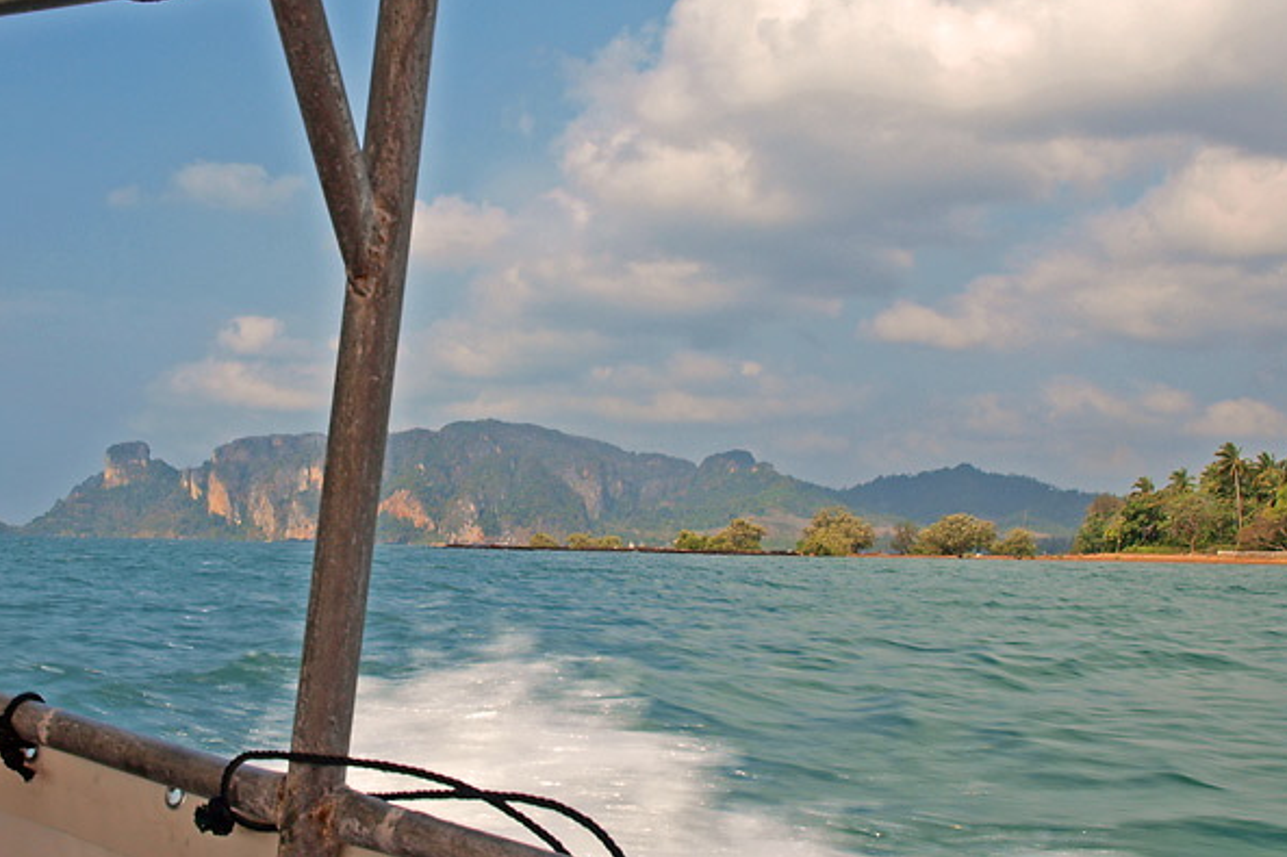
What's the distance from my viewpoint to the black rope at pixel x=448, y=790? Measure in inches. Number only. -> 38.7
